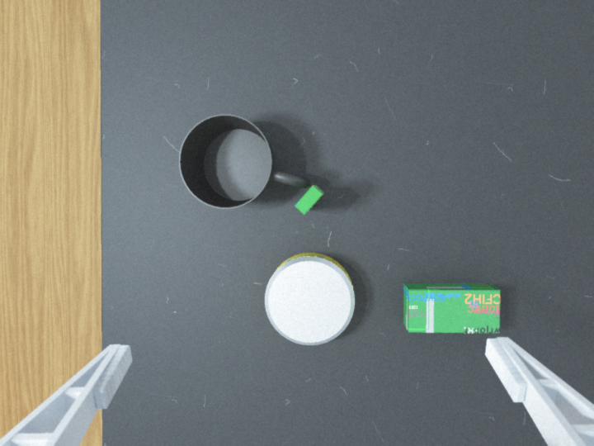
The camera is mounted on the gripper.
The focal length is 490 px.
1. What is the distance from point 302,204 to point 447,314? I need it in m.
0.174
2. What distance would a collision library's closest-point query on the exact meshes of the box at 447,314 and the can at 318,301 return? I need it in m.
0.050
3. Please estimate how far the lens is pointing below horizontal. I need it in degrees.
84
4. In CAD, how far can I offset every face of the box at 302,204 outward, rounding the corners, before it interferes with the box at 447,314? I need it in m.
0.118
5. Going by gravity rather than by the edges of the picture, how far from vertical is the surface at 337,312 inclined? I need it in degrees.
90
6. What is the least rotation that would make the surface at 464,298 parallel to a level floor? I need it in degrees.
0
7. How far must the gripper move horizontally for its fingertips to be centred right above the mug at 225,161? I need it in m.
0.104
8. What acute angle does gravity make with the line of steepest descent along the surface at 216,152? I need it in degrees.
90
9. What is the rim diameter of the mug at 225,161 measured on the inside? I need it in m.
0.078
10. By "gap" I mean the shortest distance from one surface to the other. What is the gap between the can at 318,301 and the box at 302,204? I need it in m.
0.042
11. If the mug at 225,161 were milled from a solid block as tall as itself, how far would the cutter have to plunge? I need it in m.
0.061
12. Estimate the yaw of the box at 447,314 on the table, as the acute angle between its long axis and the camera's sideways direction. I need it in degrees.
1
